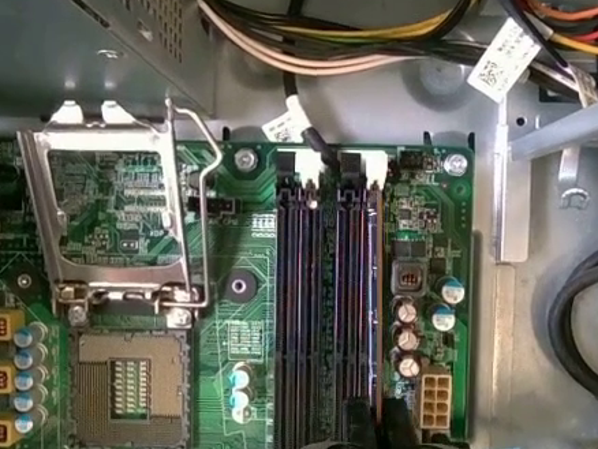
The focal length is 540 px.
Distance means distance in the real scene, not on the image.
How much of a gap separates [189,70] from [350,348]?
100 millimetres

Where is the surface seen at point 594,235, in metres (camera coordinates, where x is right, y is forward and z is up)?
(0.111, 0.193, -0.004)

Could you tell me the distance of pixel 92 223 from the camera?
0.191 meters

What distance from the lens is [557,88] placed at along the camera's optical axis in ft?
0.578

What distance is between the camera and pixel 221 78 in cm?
19.7

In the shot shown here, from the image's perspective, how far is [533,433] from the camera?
195 mm

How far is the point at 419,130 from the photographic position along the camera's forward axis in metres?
0.194

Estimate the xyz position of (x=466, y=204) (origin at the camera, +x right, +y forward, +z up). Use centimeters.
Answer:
(5.8, 18.4, 0.7)

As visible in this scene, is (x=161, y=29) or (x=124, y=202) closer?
(x=161, y=29)

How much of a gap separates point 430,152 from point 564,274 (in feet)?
0.232

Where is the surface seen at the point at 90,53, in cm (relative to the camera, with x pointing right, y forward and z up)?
(-4.5, 12.2, 3.7)

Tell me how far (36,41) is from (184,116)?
0.065 metres

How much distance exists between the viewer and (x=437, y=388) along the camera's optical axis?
0.566 feet

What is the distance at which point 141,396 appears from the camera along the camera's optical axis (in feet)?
0.621

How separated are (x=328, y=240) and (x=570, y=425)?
4.64 inches

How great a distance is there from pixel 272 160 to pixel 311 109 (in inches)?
0.98

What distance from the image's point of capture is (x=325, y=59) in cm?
18.7

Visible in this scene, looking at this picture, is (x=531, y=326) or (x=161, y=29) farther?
(x=531, y=326)

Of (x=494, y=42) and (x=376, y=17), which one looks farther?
(x=376, y=17)

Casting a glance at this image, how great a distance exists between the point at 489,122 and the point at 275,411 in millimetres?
127

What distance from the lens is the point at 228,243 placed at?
0.188 metres
